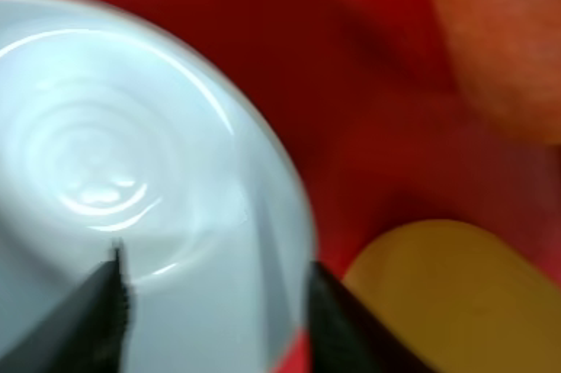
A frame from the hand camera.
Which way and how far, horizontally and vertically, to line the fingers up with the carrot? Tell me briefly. Go 6.7 centimeters to the right and 5.1 centimeters up.
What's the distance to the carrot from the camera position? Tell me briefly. 9.6 centimeters from the camera.
